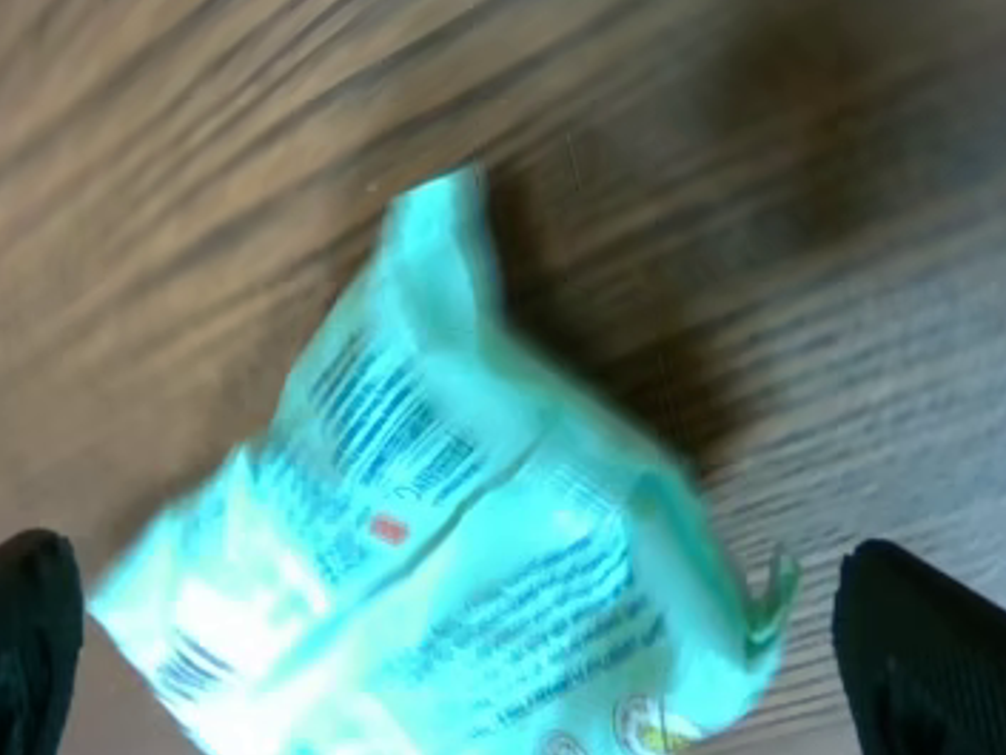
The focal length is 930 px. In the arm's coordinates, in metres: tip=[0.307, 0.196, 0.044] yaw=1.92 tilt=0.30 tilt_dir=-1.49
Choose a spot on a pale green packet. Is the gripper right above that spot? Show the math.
Pale green packet: at (437, 585)
Where the gripper would land: (526, 440)
Offset right in the image ≈ -0.012 m
Offset up in the image ≈ -0.025 m
Image right, in the arm's axes = (cos(yaw), sin(yaw)) = (cos(1.92), sin(1.92)) = (-0.342, 0.940)
Image up, in the arm's axes = (-sin(yaw), cos(yaw)) = (-0.940, -0.342)
Move = offset right × image right + offset up × image up = -0.012 × (-0.342, 0.940) + (-0.025) × (-0.940, -0.342) = (0.028, -0.003) m
Target = tip + move = (0.307, 0.196) + (0.028, -0.003) = (0.335, 0.193) m
Length of the move = √(0.028² + (-0.003)²) = 0.028 m
Lined up (within 0.02 m)? 0.028 ≥ 0.02, so no
